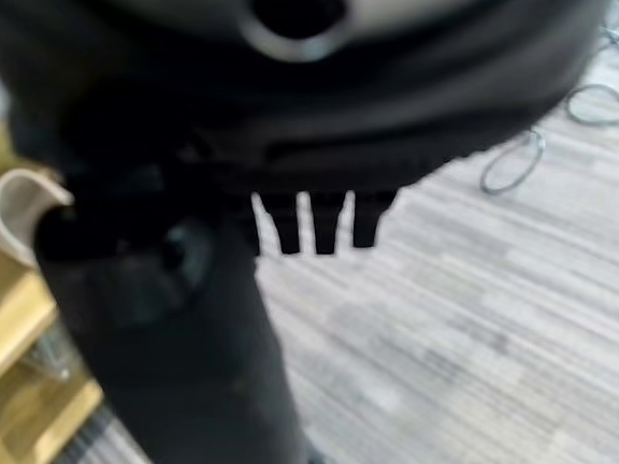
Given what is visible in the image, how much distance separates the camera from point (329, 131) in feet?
0.182

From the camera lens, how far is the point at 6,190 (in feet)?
1.315

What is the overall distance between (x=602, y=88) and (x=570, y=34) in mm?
940

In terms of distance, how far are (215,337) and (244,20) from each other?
0.056 m

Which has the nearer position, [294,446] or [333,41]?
[333,41]

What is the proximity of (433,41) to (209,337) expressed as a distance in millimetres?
65

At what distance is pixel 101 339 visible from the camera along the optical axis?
6.1cm

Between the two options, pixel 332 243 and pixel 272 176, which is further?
pixel 332 243

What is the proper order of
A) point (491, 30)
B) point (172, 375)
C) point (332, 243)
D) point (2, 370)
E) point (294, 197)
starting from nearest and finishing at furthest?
point (491, 30) < point (172, 375) < point (294, 197) < point (332, 243) < point (2, 370)

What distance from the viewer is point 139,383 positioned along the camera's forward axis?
0.219ft

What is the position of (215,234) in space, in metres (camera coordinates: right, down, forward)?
(-0.019, 0.001, 0.066)

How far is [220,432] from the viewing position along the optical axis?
7.7 centimetres

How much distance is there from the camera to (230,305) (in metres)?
0.069

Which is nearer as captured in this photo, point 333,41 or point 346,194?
point 333,41

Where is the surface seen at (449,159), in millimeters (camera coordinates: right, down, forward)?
(27, -14, 63)

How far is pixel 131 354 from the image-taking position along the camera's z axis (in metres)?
0.063

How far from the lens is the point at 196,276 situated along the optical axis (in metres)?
0.061

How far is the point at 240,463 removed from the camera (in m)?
0.084

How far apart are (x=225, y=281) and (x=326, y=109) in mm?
39

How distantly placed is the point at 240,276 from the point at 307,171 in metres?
0.028

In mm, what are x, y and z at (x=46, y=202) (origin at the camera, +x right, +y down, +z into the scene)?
(-317, -35, 406)

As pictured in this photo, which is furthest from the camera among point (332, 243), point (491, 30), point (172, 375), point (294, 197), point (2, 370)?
point (2, 370)

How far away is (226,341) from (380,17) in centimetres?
6.4
